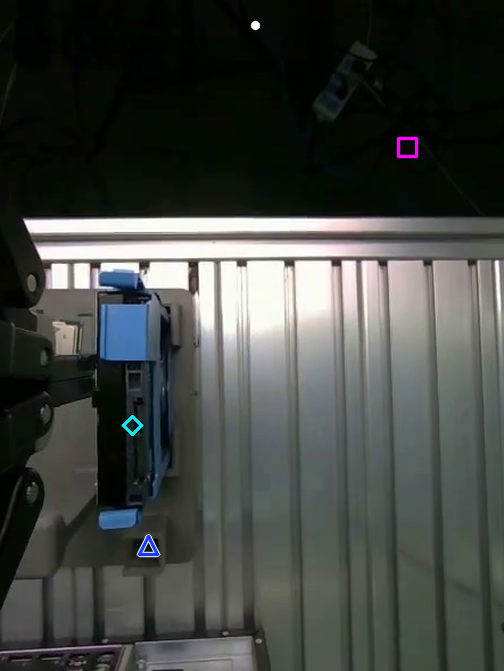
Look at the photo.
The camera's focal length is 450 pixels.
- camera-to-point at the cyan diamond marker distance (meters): 0.208
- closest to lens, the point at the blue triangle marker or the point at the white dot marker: point at the blue triangle marker
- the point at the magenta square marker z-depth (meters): 1.269
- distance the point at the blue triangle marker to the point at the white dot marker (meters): 1.349
